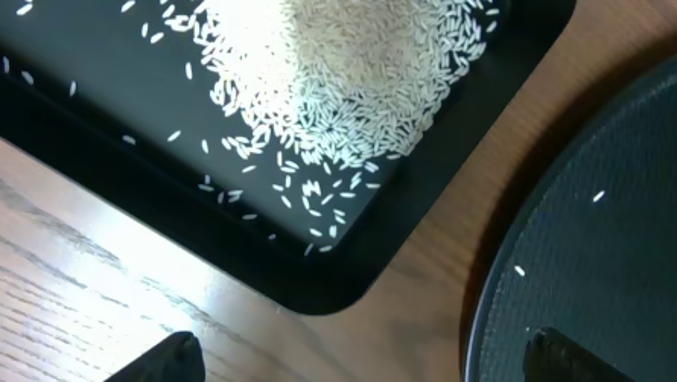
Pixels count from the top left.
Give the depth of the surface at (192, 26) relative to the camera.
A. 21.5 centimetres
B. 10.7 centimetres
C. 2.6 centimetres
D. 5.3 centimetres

A

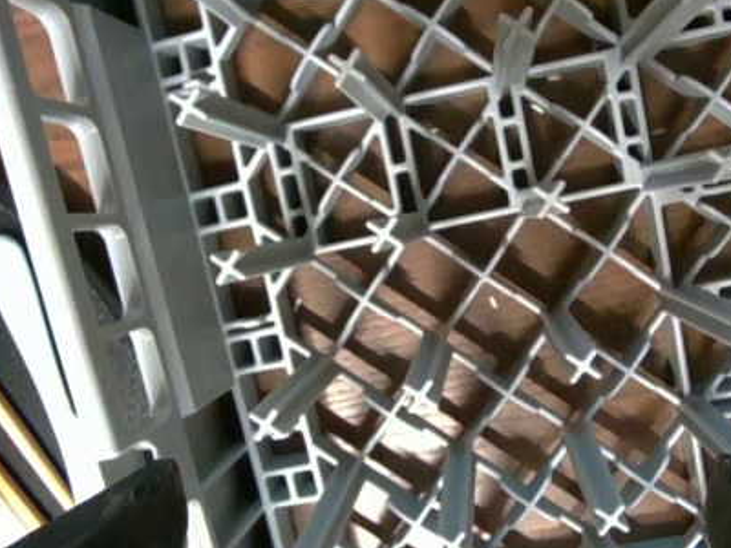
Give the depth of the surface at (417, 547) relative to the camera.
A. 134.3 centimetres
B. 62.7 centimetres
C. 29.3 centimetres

C

